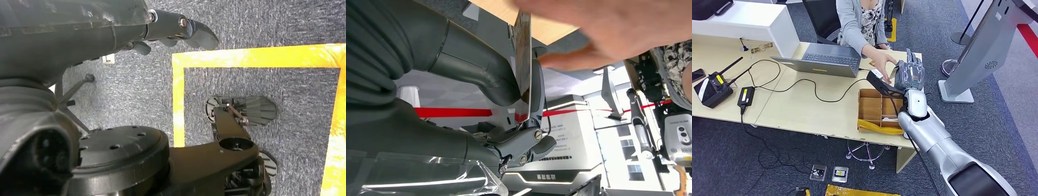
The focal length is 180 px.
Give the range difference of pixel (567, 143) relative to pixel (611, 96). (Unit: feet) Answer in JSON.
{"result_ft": 7.3}
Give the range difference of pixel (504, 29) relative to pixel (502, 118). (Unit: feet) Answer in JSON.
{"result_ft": 0.7}
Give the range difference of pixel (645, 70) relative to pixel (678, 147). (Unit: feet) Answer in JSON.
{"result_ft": 0.8}
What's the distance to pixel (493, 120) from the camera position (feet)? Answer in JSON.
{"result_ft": 3.7}
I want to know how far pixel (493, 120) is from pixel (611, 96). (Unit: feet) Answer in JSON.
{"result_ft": 8.8}
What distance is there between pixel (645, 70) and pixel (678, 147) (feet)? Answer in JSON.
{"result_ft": 2.2}
